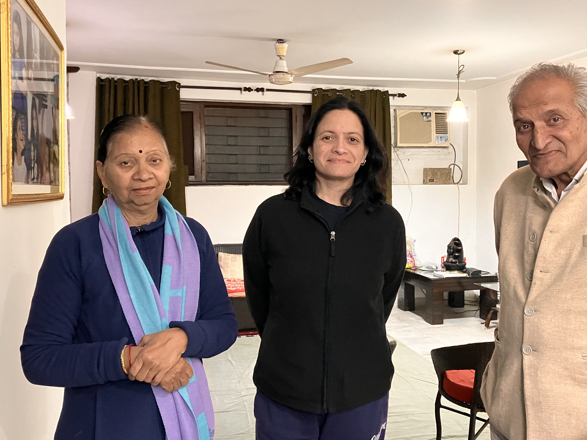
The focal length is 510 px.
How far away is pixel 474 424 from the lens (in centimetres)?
235

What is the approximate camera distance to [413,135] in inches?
264

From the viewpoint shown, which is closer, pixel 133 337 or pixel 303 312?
pixel 133 337

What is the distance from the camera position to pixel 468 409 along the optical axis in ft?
8.79

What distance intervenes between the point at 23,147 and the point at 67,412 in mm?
789

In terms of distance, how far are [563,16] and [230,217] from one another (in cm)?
402

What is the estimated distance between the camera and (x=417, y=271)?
5.86 m

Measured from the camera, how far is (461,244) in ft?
20.0

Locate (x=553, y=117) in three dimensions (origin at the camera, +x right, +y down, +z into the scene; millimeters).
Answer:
(611, -241, 1194)

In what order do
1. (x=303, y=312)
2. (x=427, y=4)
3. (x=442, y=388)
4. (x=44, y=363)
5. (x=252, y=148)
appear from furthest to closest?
(x=252, y=148) > (x=427, y=4) > (x=442, y=388) > (x=303, y=312) > (x=44, y=363)

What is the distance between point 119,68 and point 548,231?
5.13 metres

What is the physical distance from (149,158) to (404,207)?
5.84 metres

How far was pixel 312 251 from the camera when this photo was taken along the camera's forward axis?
150 centimetres

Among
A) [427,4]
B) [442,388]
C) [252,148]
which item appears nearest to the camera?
[442,388]

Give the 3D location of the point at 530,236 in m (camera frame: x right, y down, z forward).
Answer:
(0.60, 0.04, 1.28)

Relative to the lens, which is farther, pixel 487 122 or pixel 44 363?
pixel 487 122

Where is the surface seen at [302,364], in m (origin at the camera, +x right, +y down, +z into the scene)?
(0.02, 0.41, 1.47)

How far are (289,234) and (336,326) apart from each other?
0.30 m

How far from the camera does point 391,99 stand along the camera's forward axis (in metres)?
6.66

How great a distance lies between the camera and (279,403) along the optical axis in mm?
1513

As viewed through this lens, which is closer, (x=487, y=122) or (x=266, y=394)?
(x=266, y=394)

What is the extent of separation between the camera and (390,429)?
3127 millimetres

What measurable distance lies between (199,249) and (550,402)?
36.6 inches
